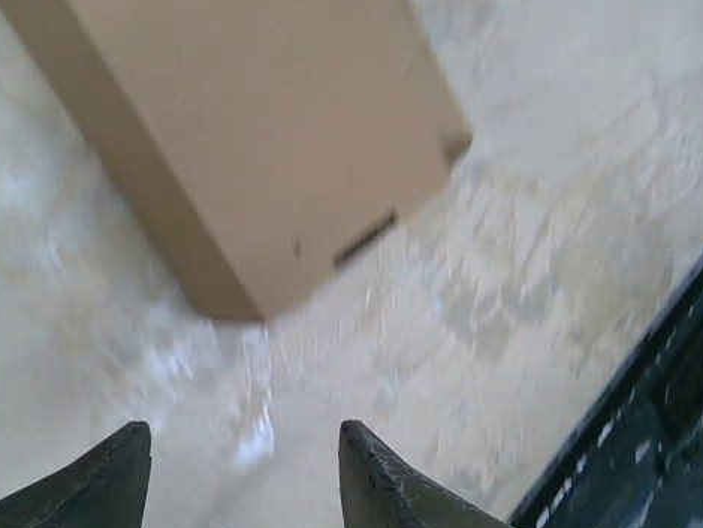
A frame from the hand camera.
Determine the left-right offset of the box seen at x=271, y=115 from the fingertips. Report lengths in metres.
That's 0.007 meters right.

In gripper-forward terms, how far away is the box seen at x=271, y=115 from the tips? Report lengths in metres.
Roughly 0.084 meters ahead of the tips.

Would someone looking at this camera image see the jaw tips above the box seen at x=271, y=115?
No.

